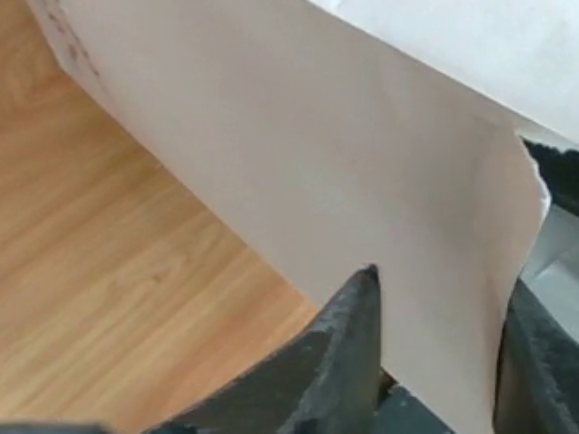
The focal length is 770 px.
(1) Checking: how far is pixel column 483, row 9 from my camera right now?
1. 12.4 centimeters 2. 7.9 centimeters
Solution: 1
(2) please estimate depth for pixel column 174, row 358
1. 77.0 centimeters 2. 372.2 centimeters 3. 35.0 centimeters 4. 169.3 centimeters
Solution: 3
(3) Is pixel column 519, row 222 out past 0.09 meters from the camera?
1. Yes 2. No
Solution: 1
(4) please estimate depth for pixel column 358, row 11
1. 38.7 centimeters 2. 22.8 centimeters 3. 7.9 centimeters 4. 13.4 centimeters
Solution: 4
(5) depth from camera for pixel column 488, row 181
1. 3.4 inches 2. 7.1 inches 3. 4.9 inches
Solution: 3
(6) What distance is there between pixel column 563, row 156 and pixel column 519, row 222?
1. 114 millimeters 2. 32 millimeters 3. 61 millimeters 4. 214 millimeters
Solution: 1
